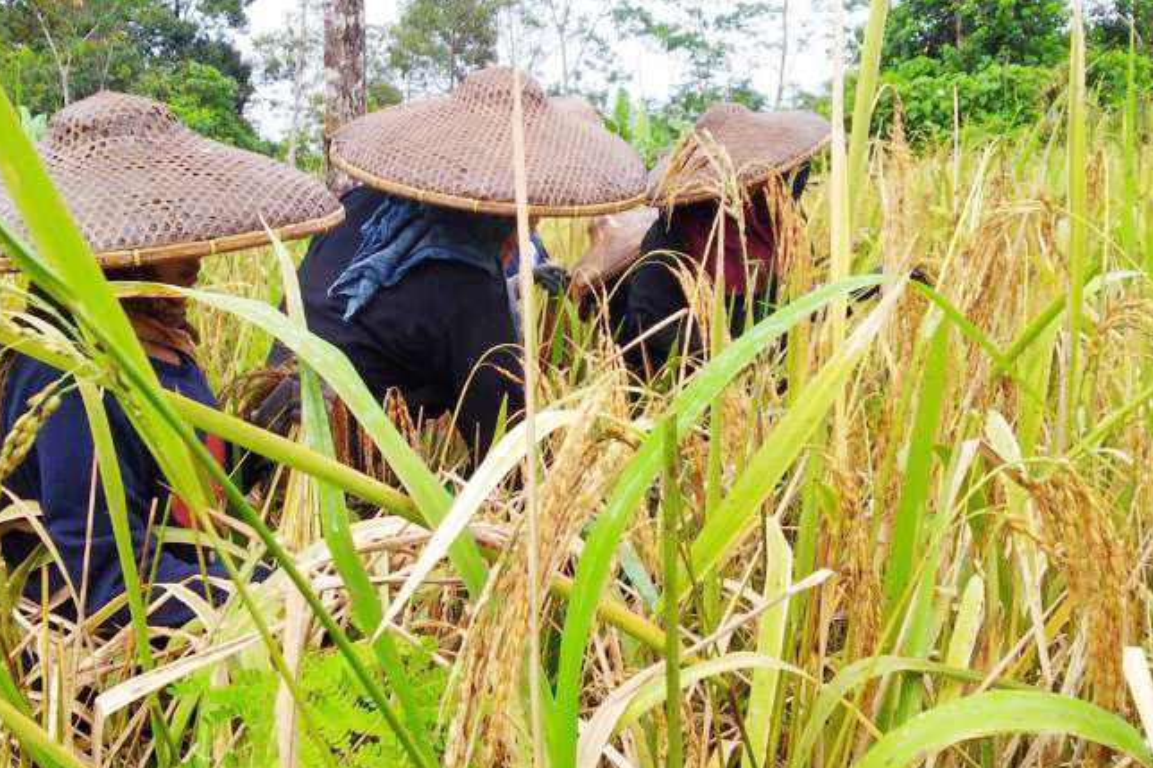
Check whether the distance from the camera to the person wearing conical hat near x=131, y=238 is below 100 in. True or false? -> True
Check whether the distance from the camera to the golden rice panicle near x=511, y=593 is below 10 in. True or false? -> False
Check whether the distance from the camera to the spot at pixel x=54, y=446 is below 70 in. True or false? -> True
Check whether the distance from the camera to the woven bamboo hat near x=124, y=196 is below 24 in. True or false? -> False
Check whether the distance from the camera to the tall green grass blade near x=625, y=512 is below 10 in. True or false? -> False
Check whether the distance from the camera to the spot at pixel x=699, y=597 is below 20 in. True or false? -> False
